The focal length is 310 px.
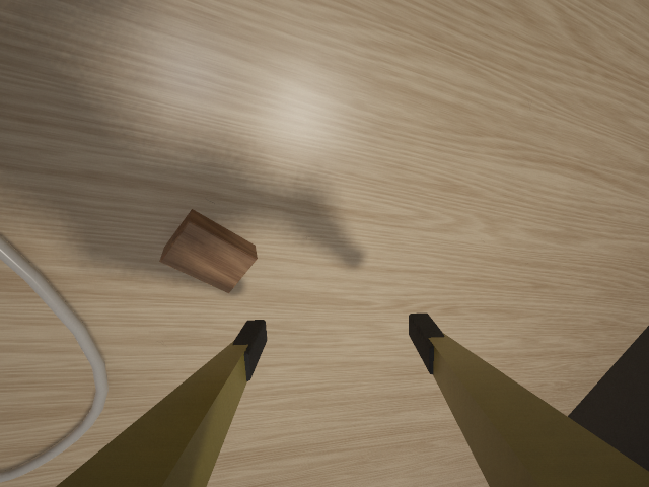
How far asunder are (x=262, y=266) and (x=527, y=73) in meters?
0.186

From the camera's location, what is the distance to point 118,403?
0.684 feet

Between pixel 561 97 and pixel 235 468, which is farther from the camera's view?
pixel 235 468

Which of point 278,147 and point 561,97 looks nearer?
point 278,147

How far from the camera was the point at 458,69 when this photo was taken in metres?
0.163

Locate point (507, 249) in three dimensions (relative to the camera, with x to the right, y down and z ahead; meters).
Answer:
(0.140, 0.004, 0.239)

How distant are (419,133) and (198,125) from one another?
0.115 metres

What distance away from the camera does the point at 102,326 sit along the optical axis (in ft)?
0.586

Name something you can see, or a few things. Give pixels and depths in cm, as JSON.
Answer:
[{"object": "block", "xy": [209, 252], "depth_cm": 15.7}]

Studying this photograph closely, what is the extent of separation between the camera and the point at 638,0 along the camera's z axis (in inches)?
6.77

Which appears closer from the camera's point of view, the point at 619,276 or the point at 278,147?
the point at 278,147

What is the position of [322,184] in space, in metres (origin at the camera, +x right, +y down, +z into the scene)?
(-0.001, -0.033, 0.173)

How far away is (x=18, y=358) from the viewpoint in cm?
17.4

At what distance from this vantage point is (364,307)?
0.228 metres

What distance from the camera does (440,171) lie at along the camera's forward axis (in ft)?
0.624

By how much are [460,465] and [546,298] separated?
0.913 ft

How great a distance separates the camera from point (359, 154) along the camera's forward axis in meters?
0.171

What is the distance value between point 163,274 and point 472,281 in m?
0.218
